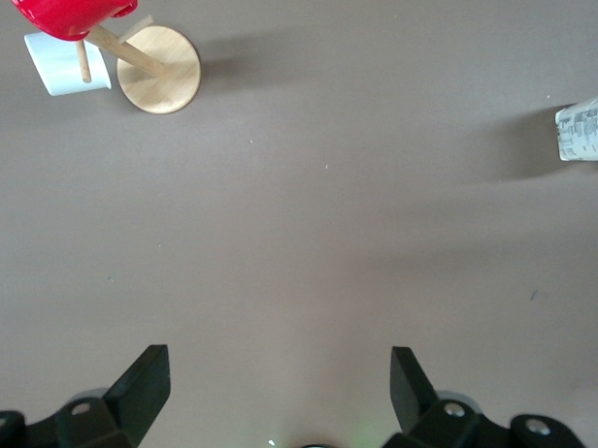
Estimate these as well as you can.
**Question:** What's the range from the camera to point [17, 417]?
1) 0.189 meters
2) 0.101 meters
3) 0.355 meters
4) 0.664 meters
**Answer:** 2

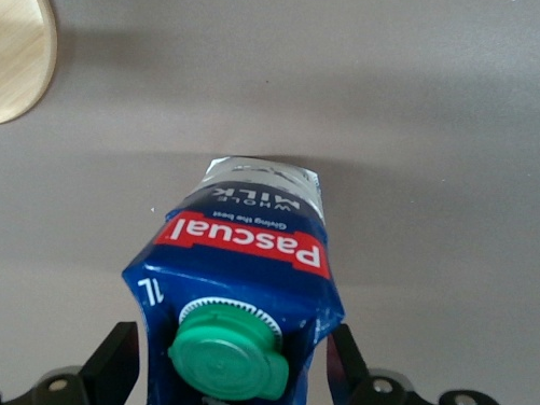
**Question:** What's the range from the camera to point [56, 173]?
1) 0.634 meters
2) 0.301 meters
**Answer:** 2

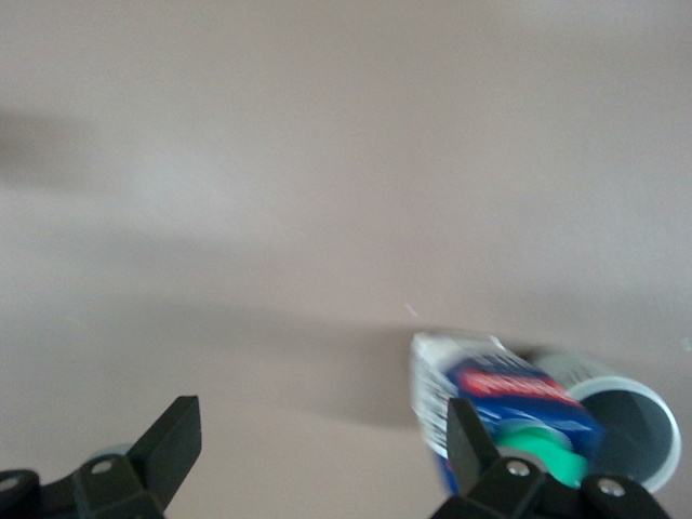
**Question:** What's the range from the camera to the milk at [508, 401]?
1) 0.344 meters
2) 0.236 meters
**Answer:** 2

